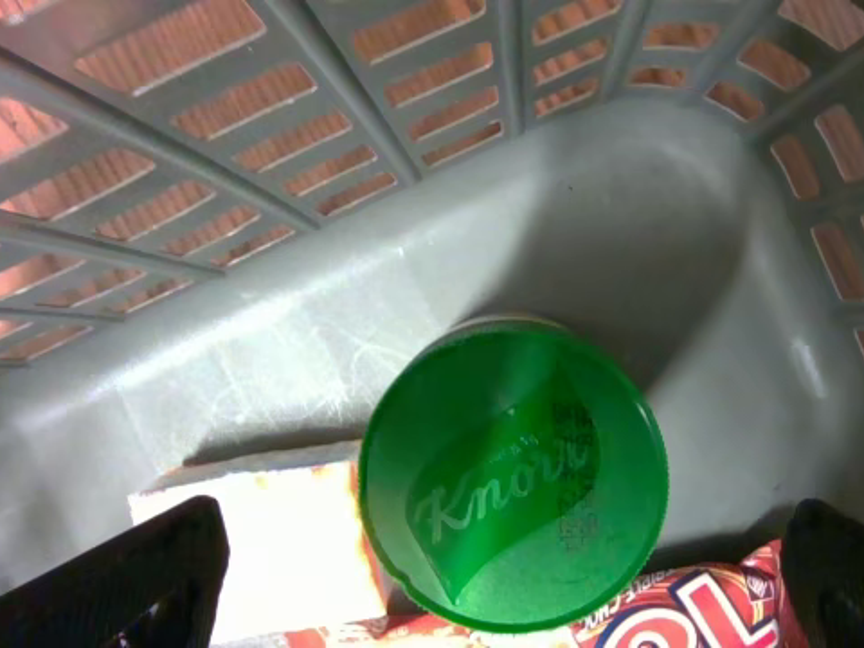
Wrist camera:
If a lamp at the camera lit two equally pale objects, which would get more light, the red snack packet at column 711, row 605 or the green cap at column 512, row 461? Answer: The green cap
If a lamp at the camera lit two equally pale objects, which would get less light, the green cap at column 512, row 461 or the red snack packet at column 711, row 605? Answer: The red snack packet
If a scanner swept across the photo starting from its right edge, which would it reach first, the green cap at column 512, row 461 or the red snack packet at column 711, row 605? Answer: The red snack packet
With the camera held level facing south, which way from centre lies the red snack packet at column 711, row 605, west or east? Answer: West
